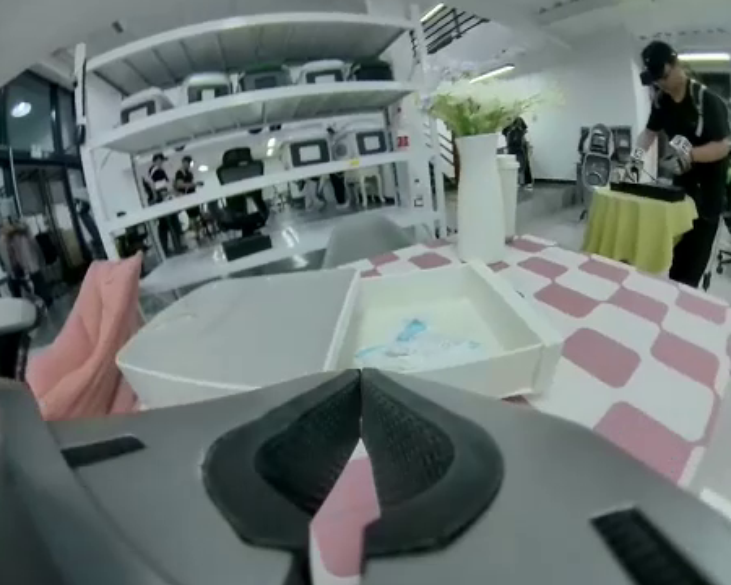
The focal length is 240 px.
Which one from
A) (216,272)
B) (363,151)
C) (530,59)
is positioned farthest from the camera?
(530,59)

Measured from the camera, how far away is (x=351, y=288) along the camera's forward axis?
27.2 cm

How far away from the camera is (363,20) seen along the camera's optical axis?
0.873 m

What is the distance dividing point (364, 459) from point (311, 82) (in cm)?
167.6

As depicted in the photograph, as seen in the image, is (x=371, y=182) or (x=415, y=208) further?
(x=371, y=182)

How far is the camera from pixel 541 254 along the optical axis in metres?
0.432

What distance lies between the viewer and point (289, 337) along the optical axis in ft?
0.734

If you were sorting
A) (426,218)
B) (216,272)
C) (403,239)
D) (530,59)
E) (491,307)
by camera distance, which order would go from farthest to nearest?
1. (530,59)
2. (426,218)
3. (216,272)
4. (403,239)
5. (491,307)

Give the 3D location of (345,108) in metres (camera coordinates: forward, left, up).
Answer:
(1.424, 0.144, 1.295)

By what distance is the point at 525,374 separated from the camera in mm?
174

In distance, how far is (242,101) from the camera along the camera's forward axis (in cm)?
89.1

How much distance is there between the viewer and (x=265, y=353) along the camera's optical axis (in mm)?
206

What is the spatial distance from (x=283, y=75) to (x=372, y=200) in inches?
140.85

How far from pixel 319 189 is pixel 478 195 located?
5.611 metres

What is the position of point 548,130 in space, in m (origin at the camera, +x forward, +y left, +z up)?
(3.149, -3.305, 2.722)

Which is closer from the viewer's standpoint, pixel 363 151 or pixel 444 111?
pixel 444 111

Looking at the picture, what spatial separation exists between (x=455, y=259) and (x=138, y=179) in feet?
6.584

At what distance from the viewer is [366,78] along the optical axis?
1.211 metres

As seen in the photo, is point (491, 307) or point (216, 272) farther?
point (216, 272)

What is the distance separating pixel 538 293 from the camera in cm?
32.9

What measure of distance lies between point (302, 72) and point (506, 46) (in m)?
4.268

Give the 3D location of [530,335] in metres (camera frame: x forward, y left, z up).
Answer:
(0.184, -0.136, -0.040)

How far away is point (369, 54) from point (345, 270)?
2001 mm
